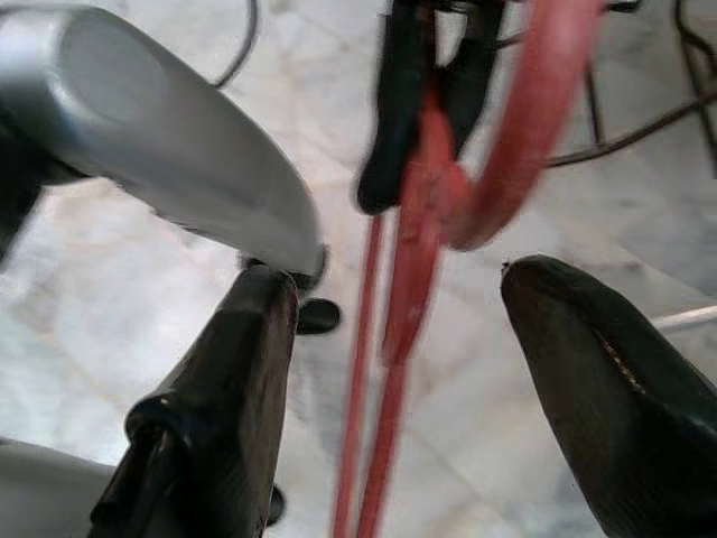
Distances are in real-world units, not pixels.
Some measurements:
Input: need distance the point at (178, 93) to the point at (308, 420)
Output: Estimated: 638 millimeters.
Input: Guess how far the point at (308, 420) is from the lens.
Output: Approximately 785 millimeters.
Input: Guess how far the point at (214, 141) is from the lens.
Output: 293 millimeters from the camera.
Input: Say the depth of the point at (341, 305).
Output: The point at (341, 305) sits about 863 millimeters away.
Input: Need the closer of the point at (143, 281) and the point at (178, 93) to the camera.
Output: Should be the point at (178, 93).
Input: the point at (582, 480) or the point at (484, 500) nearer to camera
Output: That's the point at (582, 480).
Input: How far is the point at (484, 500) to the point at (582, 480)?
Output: It comes to 791 millimeters.
